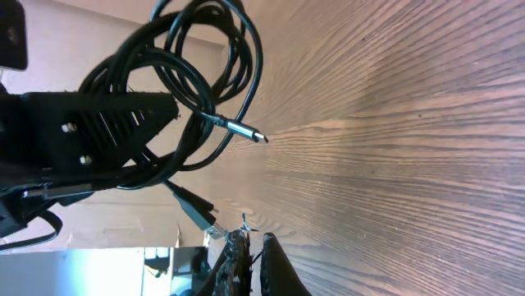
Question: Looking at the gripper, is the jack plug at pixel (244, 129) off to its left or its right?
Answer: left

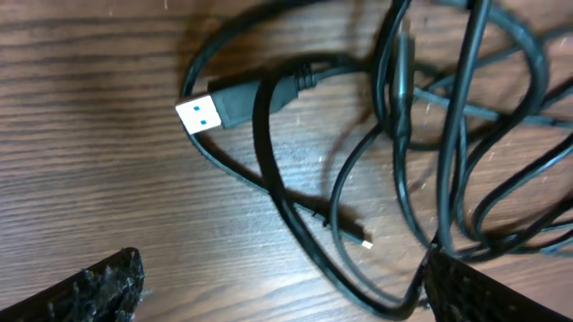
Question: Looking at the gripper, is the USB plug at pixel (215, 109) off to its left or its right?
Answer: left

